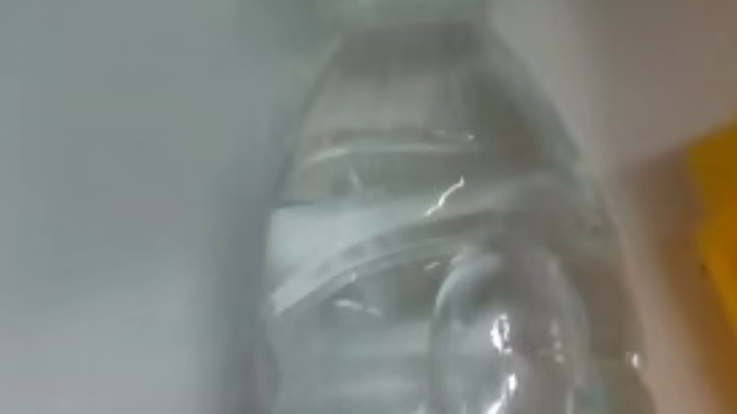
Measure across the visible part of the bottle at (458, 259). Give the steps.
Physical span ≈ 5.7 cm
Edges: (265, 285), (620, 239)
Span in the image = sqrt((620 - 265)^2 + (285 - 239)^2) = 358 px
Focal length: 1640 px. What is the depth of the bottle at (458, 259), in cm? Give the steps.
Depth = focal length * physical span / span in the image = 1640 * 5.7 / 358 = 26.1 cm
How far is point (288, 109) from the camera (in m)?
0.298
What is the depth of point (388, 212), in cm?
25.1
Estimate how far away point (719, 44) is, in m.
0.319
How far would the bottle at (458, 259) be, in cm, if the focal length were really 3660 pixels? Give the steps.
Depth = focal length * physical span / span in the image = 3660 * 5.7 / 358 = 58.3 cm
